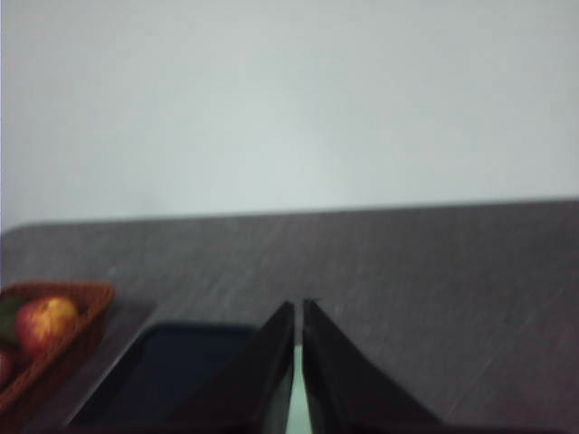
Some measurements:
> If I'm looking through this camera, how far away is the black tray located at 172,366?
The camera is 47.0 cm from the black tray located at 172,366.
> Am I right that the apple located at 43,324 is closer to the camera than the grey table located at 434,271, or not?
Yes.
> Point 479,155 vs the basket located at 86,307: how much deeper into the scene is the first?
10.5 cm more distance.
> How long would a straight line from the grey table located at 434,271 to the basket located at 86,307 be?
About 46.7 cm, straight-line.
> What's the z-distance of point 365,358 from the camera?
Approximately 8.9 cm.
> How far does the camera sit from point 4,59?
It's about 79.0 cm away.
> Tell me the distance between the camera and point 285,92.
Around 68.2 cm.
